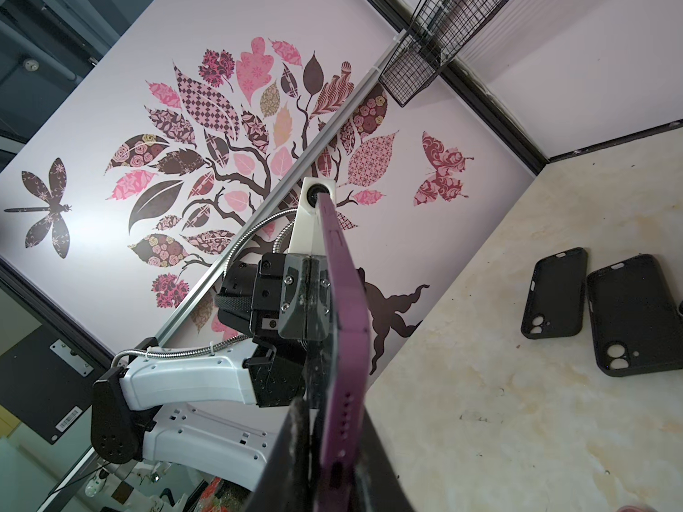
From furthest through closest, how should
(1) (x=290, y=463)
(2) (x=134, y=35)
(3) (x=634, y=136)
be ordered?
(2) (x=134, y=35) > (3) (x=634, y=136) > (1) (x=290, y=463)

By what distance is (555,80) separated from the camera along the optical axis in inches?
24.32

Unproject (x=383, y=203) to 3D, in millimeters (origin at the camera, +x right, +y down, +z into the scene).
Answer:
(102, -126, 765)

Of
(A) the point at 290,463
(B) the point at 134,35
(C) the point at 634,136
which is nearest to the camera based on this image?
(A) the point at 290,463

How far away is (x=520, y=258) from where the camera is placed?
0.591 meters

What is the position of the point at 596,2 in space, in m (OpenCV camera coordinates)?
(0.401, -0.375, 0.482)

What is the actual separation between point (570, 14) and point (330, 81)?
1.524 ft

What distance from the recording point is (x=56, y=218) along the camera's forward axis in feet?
2.148

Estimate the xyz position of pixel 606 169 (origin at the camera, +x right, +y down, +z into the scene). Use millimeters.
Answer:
(467, -146, 561)

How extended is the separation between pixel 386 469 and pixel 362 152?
737 millimetres

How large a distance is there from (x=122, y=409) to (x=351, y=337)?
1.477 ft

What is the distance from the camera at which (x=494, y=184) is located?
796 mm

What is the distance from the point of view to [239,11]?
2.227 ft

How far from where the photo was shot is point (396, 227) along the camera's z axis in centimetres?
77.4

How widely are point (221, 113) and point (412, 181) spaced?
19.24 inches

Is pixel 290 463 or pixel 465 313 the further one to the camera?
pixel 465 313

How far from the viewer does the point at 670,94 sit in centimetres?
50.4

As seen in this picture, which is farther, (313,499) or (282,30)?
(282,30)

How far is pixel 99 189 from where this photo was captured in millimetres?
664

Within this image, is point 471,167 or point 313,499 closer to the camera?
point 313,499

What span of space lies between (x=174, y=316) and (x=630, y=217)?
84.4 cm

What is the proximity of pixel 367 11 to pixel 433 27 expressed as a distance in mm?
175

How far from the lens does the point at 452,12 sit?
1.981 feet
